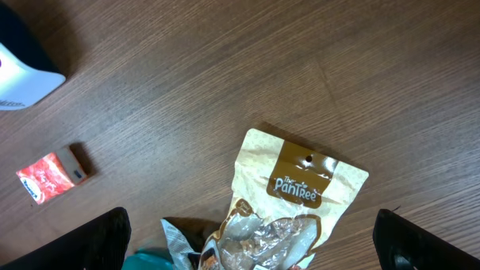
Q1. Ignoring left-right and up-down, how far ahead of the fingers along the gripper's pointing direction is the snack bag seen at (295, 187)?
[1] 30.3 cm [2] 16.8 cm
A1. 2

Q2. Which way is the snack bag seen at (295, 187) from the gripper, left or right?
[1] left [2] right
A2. 2

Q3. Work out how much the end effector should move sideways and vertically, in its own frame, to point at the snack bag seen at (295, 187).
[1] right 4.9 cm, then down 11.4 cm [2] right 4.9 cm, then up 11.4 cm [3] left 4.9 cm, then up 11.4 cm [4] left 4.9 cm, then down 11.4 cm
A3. 1

